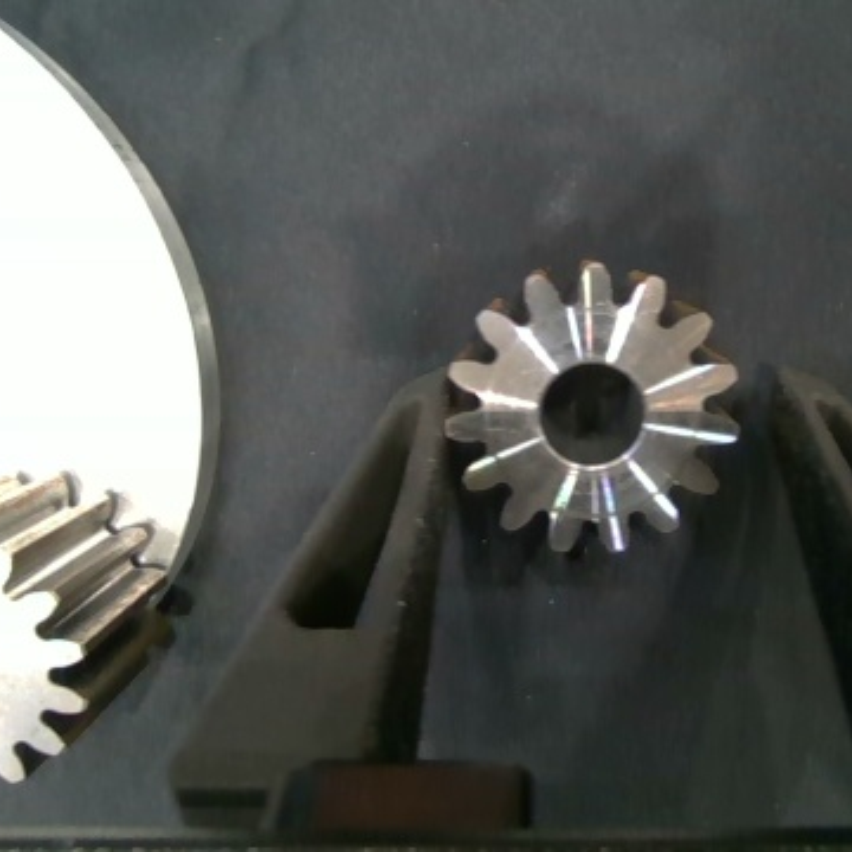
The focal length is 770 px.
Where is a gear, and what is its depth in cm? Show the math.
Location: (590, 422)
Edges: (592, 263), (592, 521)
Span in the image = 521 - 263 = 258 px
Actual span ≈ 3.7 cm
Depth = focal length * actual span / span in the image = 770 * 3.7 / 258 = 11.0 cm
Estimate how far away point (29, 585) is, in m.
0.111
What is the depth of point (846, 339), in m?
0.129
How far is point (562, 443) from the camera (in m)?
0.115
